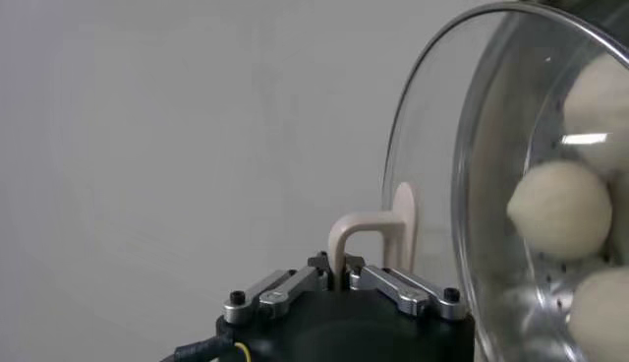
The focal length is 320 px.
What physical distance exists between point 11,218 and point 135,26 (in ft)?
1.358

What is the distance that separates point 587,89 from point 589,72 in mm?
11

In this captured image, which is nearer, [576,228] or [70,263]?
[576,228]

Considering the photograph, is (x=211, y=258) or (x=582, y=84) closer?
(x=582, y=84)

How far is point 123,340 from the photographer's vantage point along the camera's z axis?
59.0 cm

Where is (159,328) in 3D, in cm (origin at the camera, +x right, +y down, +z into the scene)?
(-28.8, 26.2, 58.3)

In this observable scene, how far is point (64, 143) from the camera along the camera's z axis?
56.4cm

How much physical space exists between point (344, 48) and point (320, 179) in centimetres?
21.8

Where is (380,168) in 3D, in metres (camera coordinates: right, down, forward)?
(0.106, -0.026, 0.541)

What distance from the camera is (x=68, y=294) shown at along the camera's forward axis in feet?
1.930

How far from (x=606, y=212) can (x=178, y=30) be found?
0.607 m

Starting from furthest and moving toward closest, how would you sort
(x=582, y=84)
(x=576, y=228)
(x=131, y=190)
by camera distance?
(x=131, y=190), (x=576, y=228), (x=582, y=84)

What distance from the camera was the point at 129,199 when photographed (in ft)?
1.861

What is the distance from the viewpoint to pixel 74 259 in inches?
22.92

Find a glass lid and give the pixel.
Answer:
(428, 148)

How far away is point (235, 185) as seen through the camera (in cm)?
55.6

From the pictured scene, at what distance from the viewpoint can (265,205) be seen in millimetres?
557

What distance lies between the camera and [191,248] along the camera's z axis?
56.9 cm
